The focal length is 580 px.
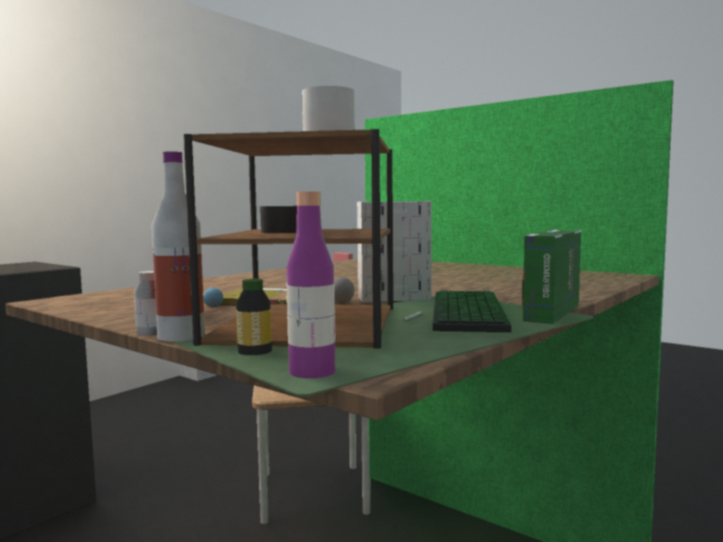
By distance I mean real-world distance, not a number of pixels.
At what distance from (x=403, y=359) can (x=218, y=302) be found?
0.560 meters

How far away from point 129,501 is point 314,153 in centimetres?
183.0

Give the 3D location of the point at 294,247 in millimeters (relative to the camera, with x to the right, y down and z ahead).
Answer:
(-84, -29, 722)

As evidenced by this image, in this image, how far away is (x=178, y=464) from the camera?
261.5cm

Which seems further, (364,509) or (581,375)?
(364,509)

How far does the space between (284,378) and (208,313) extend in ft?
1.632

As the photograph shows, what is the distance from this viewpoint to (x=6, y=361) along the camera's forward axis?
2014 millimetres

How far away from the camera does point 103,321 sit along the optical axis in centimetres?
111.2

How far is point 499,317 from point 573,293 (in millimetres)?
236

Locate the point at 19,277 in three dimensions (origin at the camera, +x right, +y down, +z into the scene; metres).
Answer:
(-1.195, 0.024, 2.028)

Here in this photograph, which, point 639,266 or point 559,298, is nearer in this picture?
point 559,298

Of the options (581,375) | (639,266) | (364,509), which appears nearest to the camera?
(639,266)

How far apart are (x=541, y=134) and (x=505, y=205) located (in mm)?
256

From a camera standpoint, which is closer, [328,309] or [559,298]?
[328,309]

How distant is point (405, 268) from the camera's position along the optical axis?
1.276m

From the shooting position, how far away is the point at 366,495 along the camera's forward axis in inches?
85.43

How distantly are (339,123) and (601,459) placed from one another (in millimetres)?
1476

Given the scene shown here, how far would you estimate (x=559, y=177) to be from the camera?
183.4cm

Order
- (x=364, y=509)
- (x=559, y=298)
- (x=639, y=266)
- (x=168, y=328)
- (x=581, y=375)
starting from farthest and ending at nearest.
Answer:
1. (x=364, y=509)
2. (x=581, y=375)
3. (x=639, y=266)
4. (x=559, y=298)
5. (x=168, y=328)

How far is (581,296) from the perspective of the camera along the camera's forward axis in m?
1.327

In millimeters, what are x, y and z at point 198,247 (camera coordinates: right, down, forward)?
(-264, -37, 941)

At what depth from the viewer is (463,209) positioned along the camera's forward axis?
81.16 inches

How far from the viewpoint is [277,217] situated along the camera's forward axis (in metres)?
1.015
